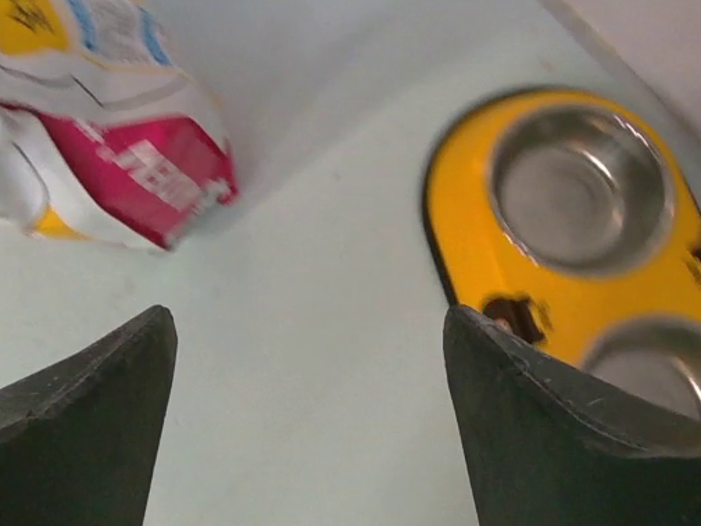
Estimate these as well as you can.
<question>Where along the depth axis is the surface at <120, 396>, counting from the camera (inches)? Answer in JSON.</question>
<answer>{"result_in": 4.2}</answer>
<question>How much farther off is the surface at <682, 336> than the surface at <67, 88> (inches)? Answer in JSON.</question>
<answer>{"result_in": 7.3}</answer>
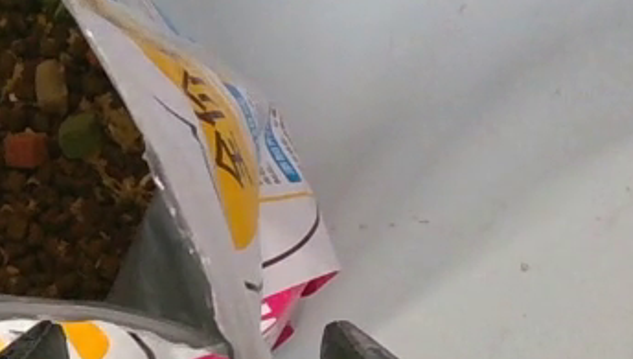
<question>Where along the depth axis is the surface at <554, 46>, counting from the camera (inches)? Answer in JSON.</question>
<answer>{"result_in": 18.0}</answer>
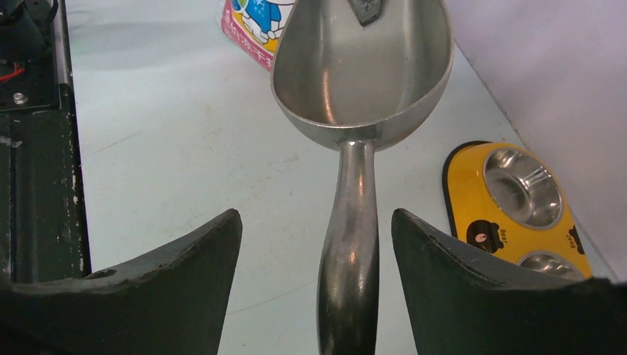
<question>Where along the depth axis is the surface at <24, 283>, counting from the camera (inches)? Answer in JSON.</question>
<answer>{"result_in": 12.6}</answer>
